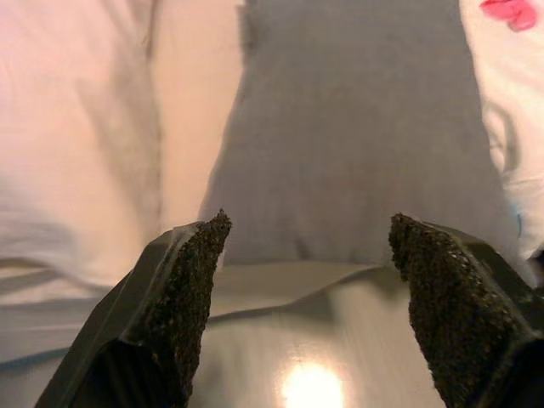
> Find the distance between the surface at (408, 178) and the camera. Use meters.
roughly 0.260m
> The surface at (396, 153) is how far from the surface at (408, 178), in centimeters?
roughly 2.2cm
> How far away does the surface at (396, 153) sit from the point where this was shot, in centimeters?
roughly 26.5cm
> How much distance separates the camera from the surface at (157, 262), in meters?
roughly 0.075m
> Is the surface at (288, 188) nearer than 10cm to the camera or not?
no
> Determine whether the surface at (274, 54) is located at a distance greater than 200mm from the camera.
yes
